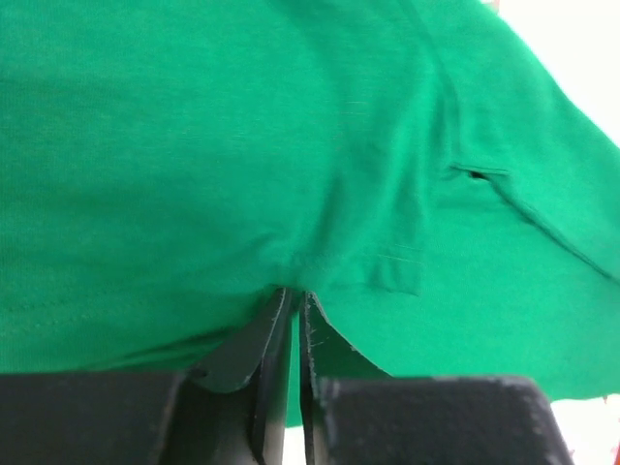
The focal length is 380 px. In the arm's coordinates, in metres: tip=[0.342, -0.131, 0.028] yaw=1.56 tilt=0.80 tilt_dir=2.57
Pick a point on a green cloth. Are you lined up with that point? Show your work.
Green cloth: pixel (382, 157)
Going straight down, the gripper lands at: (282, 289)
Error right in the image ≈ 0.046 m
Error up in the image ≈ 0.055 m
Image right, in the arm's axes = (cos(yaw), sin(yaw)) = (cos(1.56), sin(1.56)) = (0.011, 1.000)
Image up, in the arm's axes = (-sin(yaw), cos(yaw)) = (-1.000, 0.011)
Move = error right × image right + error up × image up = 0.046 × (0.011, 1.000) + 0.055 × (-1.000, 0.011) = (-0.054, 0.047) m
Target = tip + move = (0.342, -0.131) + (-0.054, 0.047) = (0.288, -0.084) m
Length of the move = √((-0.054)² + 0.047²) = 0.072 m
Lined up (within 0.02 m)? 0.072 ≥ 0.02, so no
